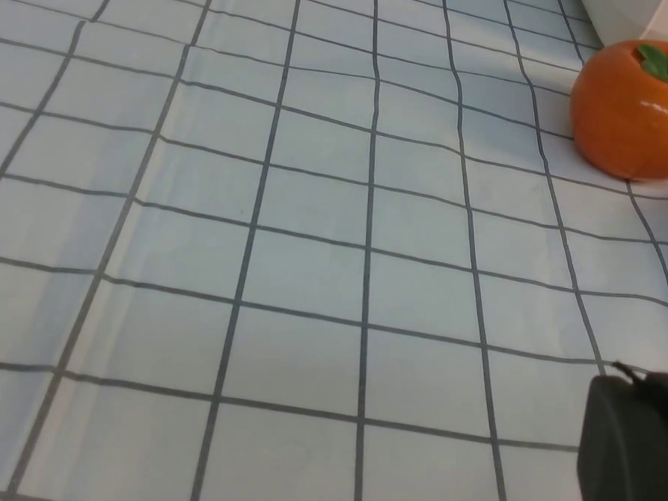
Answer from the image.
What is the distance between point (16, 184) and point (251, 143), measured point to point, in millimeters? 96 mm
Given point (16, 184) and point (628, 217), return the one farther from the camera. point (628, 217)
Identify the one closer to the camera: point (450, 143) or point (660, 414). point (660, 414)
